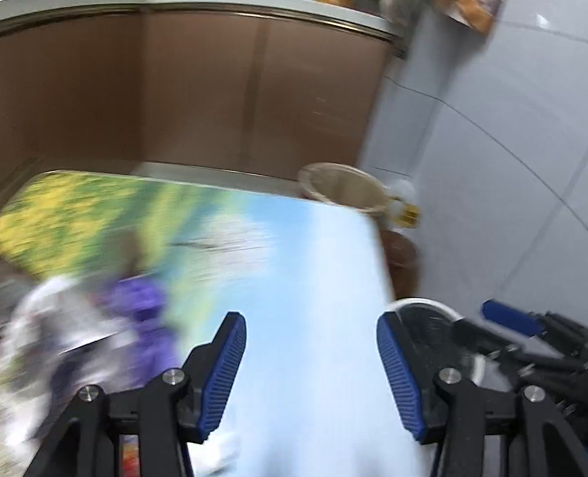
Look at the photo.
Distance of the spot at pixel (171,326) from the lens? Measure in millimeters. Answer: 256 millimeters
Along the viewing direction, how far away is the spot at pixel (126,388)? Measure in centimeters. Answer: 18.9 centimeters
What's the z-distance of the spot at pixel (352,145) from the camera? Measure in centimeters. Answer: 111.8 centimeters
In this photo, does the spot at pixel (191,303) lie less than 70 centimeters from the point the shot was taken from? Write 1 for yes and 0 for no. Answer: 1
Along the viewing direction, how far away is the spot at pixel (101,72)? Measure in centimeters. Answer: 66.1 centimeters
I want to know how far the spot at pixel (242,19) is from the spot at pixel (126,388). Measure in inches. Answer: 41.6 inches
